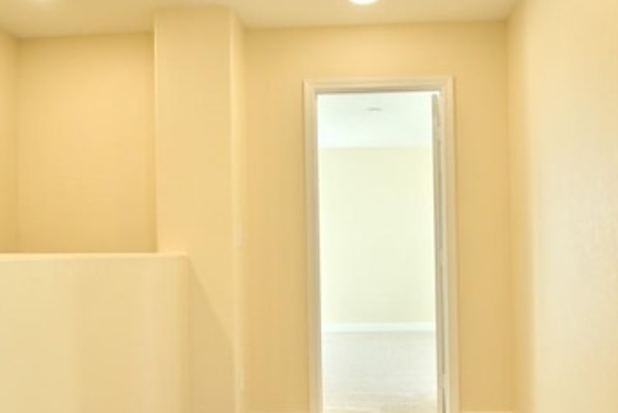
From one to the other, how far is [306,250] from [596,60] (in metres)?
1.91

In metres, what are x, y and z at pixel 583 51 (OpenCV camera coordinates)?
(1.07, -0.60, 2.00)

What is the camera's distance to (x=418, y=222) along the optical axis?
727 cm

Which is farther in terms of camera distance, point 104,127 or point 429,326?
point 429,326

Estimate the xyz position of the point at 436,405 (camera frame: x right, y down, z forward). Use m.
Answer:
(0.91, 1.40, 3.52)

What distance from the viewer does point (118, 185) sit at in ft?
11.3

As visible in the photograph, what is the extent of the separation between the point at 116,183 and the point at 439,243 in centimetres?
204

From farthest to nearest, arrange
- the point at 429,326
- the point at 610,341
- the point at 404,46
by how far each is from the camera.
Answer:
the point at 429,326 → the point at 404,46 → the point at 610,341

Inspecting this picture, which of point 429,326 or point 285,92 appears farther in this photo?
point 429,326

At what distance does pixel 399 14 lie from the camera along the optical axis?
10.4 feet

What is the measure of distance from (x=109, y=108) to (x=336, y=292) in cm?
456

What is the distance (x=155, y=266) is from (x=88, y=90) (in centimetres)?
146

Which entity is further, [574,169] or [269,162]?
[269,162]

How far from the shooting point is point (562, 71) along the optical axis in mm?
2238

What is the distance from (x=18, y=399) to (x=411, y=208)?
616 cm

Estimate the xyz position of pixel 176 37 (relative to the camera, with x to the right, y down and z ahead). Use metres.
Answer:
(-0.72, -0.93, 3.14)

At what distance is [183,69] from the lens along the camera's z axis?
10.2 feet

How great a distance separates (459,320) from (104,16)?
273 centimetres

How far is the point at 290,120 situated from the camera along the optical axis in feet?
11.0

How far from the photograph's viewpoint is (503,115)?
10.4 ft

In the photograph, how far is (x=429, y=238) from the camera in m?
7.23

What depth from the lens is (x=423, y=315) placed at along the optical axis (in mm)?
7181

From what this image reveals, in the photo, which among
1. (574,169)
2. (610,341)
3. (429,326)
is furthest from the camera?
(429,326)
